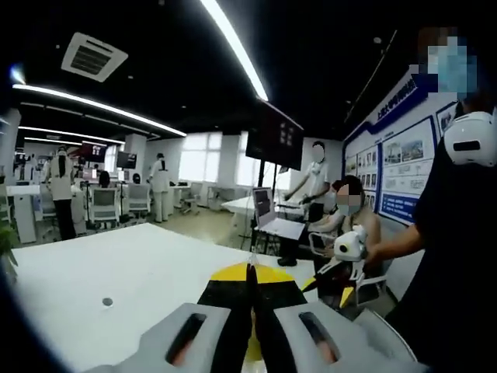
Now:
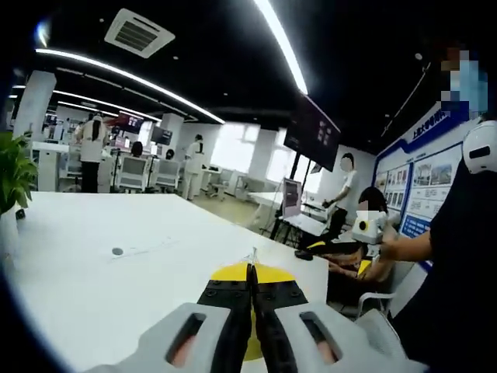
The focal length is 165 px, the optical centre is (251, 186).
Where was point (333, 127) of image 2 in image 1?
[295, 125]
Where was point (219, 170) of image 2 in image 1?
[188, 184]
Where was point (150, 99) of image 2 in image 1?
[111, 123]
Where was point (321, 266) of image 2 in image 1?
[307, 268]
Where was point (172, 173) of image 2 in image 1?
[142, 197]
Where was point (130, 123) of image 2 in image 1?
[94, 153]
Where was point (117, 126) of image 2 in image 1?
[82, 157]
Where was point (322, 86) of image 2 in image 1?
[279, 84]
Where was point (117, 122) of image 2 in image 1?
[82, 152]
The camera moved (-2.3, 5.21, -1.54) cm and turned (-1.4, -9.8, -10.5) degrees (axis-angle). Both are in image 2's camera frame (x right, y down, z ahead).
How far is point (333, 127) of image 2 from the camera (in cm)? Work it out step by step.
Same point in image 1: (295, 125)
Lens distortion: too large to triangulate
Depth ~ 102.2 cm
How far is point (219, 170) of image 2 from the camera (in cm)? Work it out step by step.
Same point in image 1: (188, 184)
Lens distortion: small
Corrected for the turn = (188, 184) rotated by (1.4, 9.8, 10.5) degrees = (220, 172)
Disparity in y = 172 - 170 = 2 px, too small to triangulate
Depth ~ 509.1 cm
